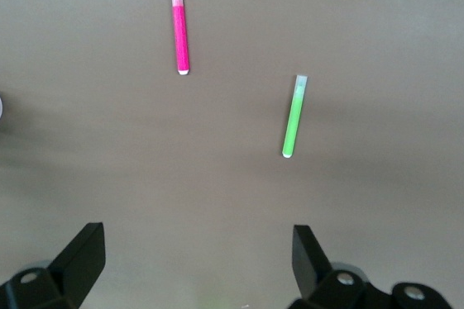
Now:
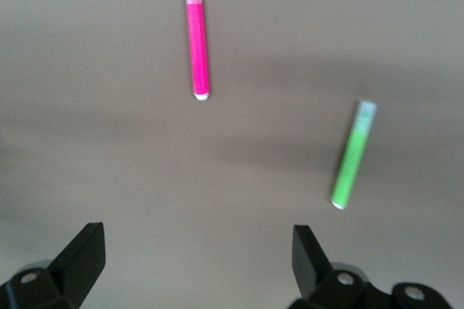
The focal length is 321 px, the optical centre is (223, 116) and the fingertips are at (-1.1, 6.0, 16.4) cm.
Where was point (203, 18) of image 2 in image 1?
[184, 17]
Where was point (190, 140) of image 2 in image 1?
[175, 107]
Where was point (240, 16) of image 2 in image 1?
[210, 15]
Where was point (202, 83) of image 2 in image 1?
[183, 62]
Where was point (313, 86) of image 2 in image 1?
[263, 64]
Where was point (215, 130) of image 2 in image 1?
[193, 98]
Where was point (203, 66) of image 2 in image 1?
[184, 50]
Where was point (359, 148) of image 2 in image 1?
[298, 109]
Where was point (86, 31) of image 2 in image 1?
[100, 27]
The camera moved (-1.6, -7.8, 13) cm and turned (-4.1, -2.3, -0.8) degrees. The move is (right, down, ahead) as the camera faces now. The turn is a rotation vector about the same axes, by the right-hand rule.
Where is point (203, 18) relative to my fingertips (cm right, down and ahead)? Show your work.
Match in image 1: (184, 17)
Lens distortion: small
Without the rotation = (184, 17) rotated by (4.1, 2.3, 0.8) degrees = (198, -9)
Shift in y = -9 − 18 = -27 px
Pixels from centre = -9 − 116 = -125 px
Depth = (focal length × move down − pixels from centre × move ahead) ÷ shift = (321 × (-7.8) − (-125) × 13) ÷ (-27) = (-2503.8 − (-1625)) ÷ (-27) = -878.8 ÷ (-27) = 32.5 cm
Right of the camera = (x − centre x) × depth ÷ focal length = (203 − 223) × 32.5 ÷ 321 = -2.0 cm
Down from the camera = (y − centre y) × depth ÷ focal length = (18 − 116) × 32.5 ÷ 321 = -9.9 cm
From the fingertips = (right, down, depth) − fingertips = (-2.0, -9.9, 32.5) − (-1.1, 6.0, 16.4) = (-0.9, -15.9, 16.1) cm
Between the fingers? no
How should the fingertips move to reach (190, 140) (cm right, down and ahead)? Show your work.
Match in image 1: (175, 107)
Lens distortion: small
Without the rotation = (175, 107) rotated by (4.1, 2.3, 0.8) degrees = (188, 83)
Shift in y = 83 − 140 = -57 px
Pixels from centre = 83 − 116 = -33 px
Depth = (focal length × move down − pixels from centre × move ahead) ÷ shift = (321 × (-7.8) − (-33) × 13) ÷ (-57) = (-2503.8 − (-429)) ÷ (-57) = -2074.8 ÷ (-57) = 36.4 cm
Right of the camera = (x − centre x) × depth ÷ focal length = (190 − 223) × 36.4 ÷ 321 = -3.7 cm
Down from the camera = (y − centre y) × depth ÷ focal length = (140 − 116) × 36.4 ÷ 321 = 2.7 cm
From the fingertips = (right, down, depth) − fingertips = (-3.7, 2.7, 36.4) − (-1.1, 6.0, 16.4) = (-2.6, -3.3, 20.0) cm
Between the fingers? no
